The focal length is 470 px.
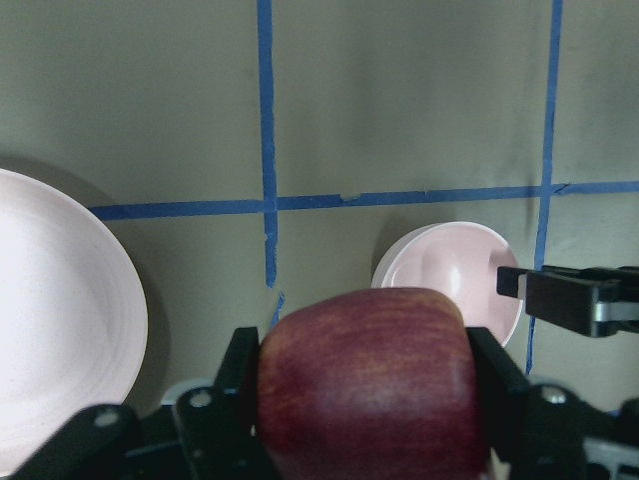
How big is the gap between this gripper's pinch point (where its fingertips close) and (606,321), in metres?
0.14

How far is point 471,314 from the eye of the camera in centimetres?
38.1

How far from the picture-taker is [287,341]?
0.15 meters

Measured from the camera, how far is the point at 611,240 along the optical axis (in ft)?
1.44

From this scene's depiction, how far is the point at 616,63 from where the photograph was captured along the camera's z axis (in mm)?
402

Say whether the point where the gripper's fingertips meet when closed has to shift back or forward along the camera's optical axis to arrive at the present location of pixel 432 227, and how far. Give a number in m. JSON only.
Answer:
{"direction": "forward", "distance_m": 0.181}

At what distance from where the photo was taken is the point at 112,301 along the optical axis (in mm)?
308

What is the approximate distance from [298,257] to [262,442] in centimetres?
22.3

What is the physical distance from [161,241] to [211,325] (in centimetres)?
7.1

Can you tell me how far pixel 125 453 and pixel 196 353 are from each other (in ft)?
0.83

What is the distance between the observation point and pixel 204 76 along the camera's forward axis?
30.9 centimetres

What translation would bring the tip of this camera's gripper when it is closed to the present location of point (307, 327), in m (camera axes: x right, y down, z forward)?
(-0.018, -0.010, -0.010)

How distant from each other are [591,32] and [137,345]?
0.43m

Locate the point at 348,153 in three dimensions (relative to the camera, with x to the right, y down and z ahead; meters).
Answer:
(0.016, -0.063, 0.348)

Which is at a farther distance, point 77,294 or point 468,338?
point 77,294

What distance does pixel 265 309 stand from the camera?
1.153 ft

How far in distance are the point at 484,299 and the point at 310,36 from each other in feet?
0.79

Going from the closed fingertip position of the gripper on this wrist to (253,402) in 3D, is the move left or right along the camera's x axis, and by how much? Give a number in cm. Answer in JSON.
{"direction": "left", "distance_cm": 3.3}

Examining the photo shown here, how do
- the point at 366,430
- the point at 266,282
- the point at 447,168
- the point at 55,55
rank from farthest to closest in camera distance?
the point at 447,168 → the point at 266,282 → the point at 55,55 → the point at 366,430

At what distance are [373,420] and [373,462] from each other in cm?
1.2

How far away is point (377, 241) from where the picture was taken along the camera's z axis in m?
0.37

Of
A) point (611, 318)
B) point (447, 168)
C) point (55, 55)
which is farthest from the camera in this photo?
point (447, 168)

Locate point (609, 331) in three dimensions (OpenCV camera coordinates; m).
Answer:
(0.137, 0.045, 0.226)

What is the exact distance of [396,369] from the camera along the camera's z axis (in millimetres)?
130

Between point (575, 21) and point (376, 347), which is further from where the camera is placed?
point (575, 21)

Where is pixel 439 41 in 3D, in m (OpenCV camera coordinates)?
(0.085, -0.149, 0.352)

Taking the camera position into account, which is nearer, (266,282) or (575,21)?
(266,282)
